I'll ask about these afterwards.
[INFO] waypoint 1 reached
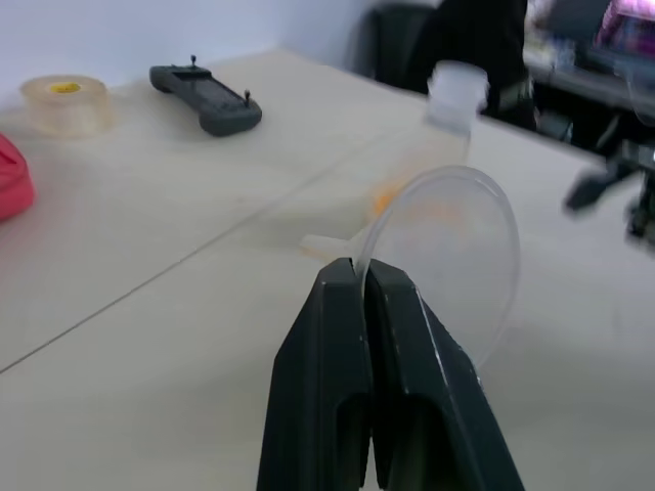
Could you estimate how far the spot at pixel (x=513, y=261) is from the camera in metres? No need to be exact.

approx. 0.14 m

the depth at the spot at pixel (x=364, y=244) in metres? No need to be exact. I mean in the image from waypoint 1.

approx. 0.10 m

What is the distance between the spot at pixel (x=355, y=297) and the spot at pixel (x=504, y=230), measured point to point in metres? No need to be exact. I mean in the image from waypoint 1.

approx. 0.08 m

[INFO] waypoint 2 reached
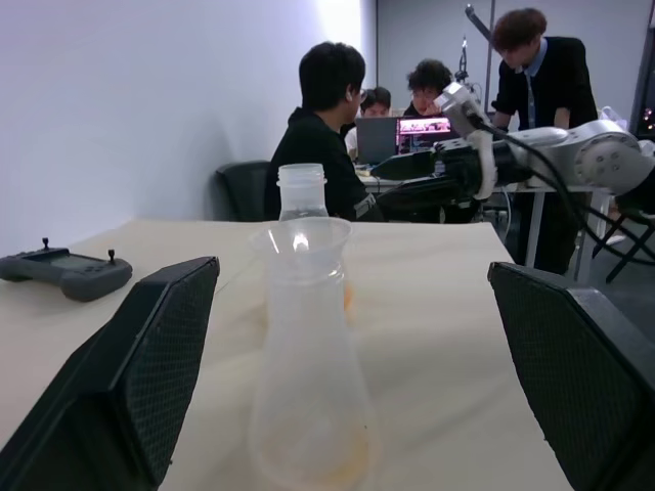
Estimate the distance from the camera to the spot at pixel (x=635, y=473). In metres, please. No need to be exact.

approx. 0.06 m

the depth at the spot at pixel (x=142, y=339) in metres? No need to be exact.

approx. 0.06 m

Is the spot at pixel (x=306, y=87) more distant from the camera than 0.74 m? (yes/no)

yes

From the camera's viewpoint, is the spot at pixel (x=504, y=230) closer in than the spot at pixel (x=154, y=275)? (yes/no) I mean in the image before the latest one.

yes

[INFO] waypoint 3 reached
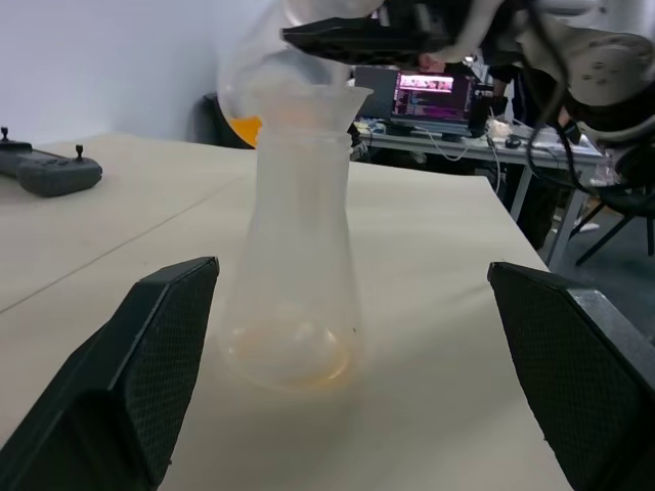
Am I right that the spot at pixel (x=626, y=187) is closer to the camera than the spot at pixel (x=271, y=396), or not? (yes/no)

no

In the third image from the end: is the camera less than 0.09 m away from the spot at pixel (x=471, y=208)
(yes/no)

no

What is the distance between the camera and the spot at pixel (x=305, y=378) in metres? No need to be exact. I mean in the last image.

approx. 0.22 m

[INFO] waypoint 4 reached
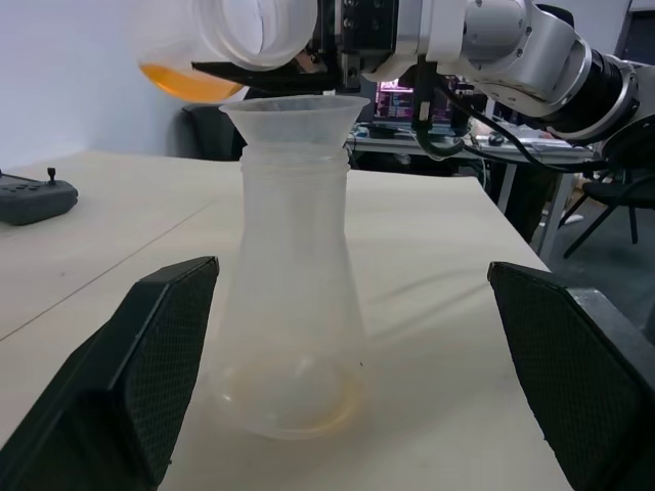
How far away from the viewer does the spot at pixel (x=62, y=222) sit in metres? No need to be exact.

approx. 0.45 m

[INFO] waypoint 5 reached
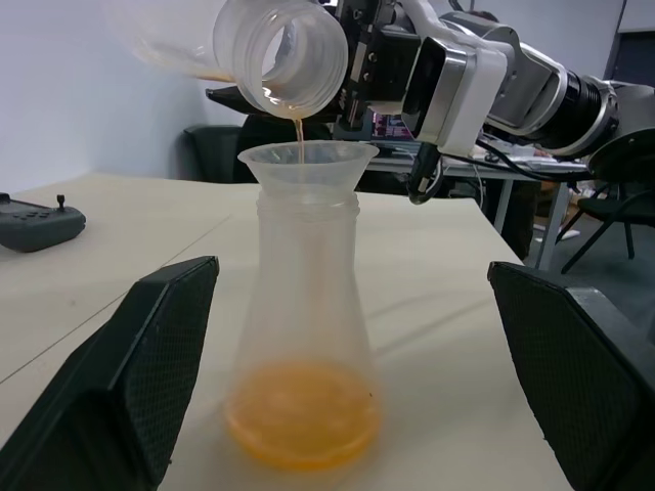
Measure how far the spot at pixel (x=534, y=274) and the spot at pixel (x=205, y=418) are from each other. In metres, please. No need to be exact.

approx. 0.19 m

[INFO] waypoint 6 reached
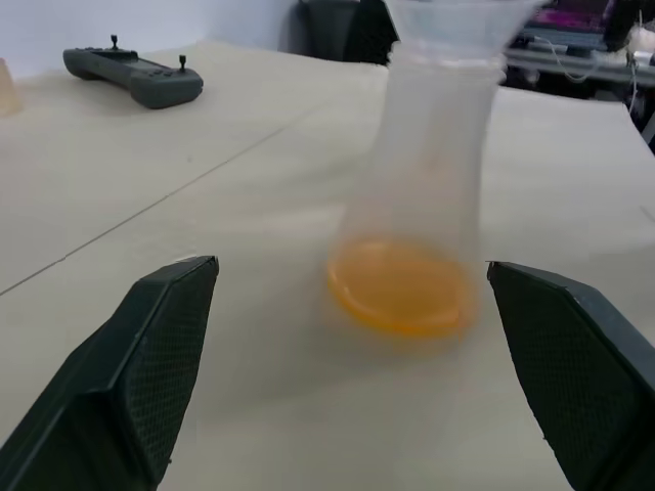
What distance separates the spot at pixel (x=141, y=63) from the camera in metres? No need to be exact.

approx. 0.49 m

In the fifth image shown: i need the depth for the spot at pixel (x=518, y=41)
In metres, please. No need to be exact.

approx. 0.24 m

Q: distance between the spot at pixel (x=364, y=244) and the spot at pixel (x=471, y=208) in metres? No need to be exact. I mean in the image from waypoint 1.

approx. 0.05 m

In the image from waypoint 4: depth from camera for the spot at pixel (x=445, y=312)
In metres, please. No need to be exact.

approx. 0.31 m

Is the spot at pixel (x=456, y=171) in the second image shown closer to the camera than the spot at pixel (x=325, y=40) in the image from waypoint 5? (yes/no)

no

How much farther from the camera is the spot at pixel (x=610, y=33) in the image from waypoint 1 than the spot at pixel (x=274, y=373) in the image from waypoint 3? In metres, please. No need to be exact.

0.79 m

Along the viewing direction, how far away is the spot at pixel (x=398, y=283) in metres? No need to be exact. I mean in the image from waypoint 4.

approx. 0.35 m

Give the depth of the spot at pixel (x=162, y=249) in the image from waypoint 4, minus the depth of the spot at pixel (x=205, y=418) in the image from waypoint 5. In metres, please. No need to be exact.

0.18 m

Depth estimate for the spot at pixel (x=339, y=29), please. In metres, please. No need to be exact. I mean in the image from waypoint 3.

approx. 0.21 m

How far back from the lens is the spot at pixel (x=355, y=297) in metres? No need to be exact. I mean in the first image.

approx. 0.07 m

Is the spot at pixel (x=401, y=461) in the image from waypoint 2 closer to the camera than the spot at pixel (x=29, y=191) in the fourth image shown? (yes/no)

yes

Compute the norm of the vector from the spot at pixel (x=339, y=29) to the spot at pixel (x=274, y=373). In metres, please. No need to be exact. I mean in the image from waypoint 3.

approx. 0.19 m

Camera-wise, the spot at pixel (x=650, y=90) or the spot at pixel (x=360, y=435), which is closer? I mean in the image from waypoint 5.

the spot at pixel (x=360, y=435)

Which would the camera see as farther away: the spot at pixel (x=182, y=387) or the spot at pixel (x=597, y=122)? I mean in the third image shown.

the spot at pixel (x=597, y=122)

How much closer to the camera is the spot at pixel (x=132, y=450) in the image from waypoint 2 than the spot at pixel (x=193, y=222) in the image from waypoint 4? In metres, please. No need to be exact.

0.41 m

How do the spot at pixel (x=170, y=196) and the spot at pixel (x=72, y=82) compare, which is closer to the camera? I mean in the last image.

the spot at pixel (x=170, y=196)

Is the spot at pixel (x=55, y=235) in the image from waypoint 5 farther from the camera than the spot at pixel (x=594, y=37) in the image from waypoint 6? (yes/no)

no

